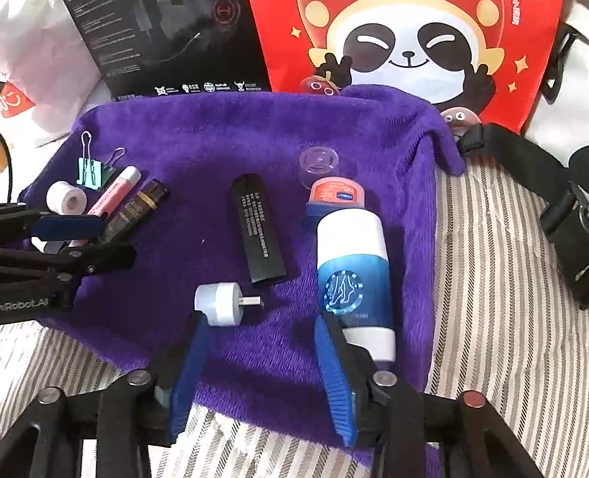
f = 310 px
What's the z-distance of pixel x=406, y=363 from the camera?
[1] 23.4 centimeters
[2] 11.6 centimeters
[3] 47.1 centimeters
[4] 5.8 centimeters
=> 2
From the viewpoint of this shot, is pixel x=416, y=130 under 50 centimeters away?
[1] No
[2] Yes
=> 2
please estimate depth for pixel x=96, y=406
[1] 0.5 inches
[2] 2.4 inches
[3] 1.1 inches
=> 2
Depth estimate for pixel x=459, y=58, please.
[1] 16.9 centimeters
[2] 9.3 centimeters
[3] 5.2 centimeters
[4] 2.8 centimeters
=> 1
